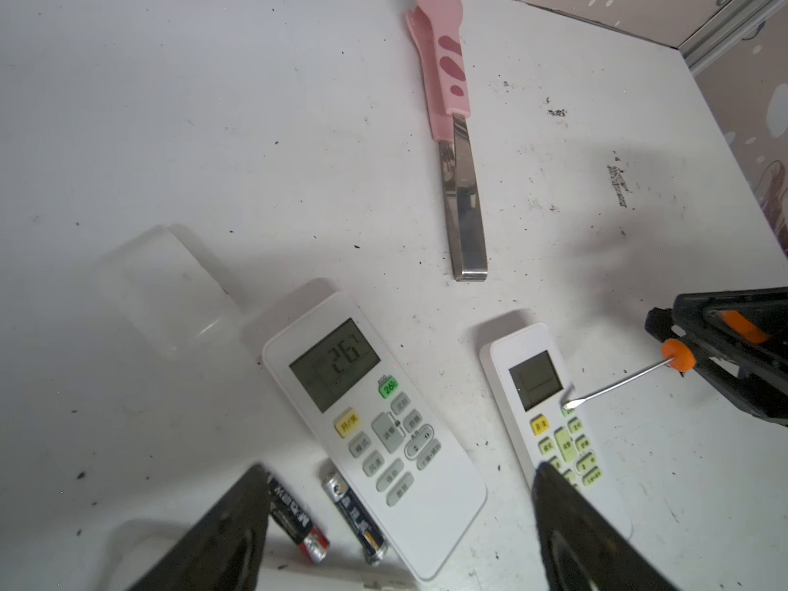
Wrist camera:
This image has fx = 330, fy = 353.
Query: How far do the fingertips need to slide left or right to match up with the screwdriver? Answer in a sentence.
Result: The left-right offset of the screwdriver with respect to the end effector is 17.5 cm right.
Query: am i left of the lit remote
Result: No
